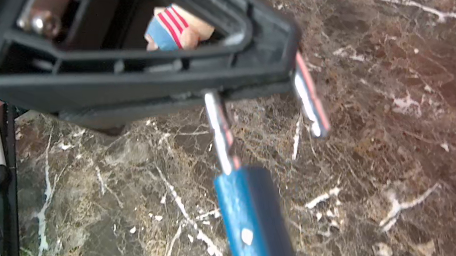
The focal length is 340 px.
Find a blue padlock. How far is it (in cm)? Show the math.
Location: (258, 234)
Edges: (232, 254), (289, 239)
Size in pixels = sqrt((289 - 232)**2 + (254 - 239)**2) = 59 px
True size ~ 1.5 cm
Distance = focal length * true size / size in pixels = 340 * 1.5 / 59 = 8.6 cm
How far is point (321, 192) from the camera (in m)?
0.348
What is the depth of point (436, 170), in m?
0.331
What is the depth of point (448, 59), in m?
0.413
